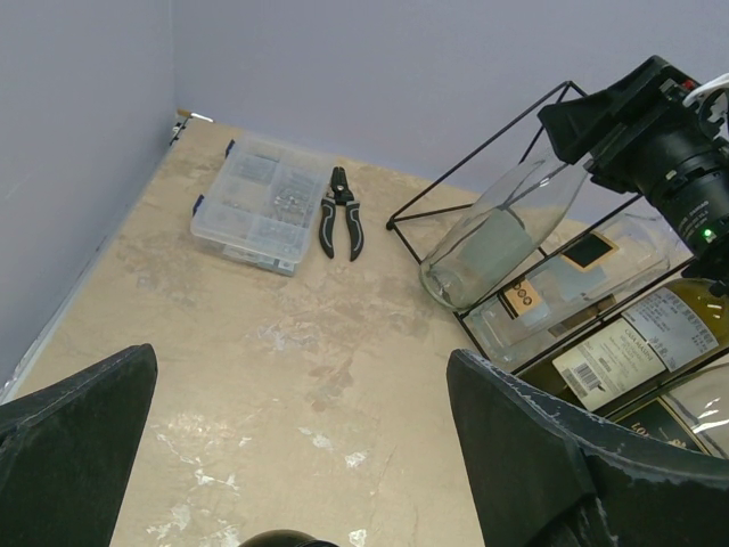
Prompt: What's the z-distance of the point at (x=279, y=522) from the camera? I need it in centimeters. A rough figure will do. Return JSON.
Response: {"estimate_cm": 42}

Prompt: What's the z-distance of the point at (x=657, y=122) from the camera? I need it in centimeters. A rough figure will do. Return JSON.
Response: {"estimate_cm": 39}

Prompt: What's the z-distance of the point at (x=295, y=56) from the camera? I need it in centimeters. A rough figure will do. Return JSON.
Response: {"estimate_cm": 67}

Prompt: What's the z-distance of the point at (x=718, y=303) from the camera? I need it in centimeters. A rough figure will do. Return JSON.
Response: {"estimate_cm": 46}

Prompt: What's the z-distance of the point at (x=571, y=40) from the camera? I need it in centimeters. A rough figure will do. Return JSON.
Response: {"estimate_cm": 63}

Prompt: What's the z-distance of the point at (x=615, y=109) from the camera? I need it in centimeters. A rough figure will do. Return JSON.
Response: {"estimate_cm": 41}

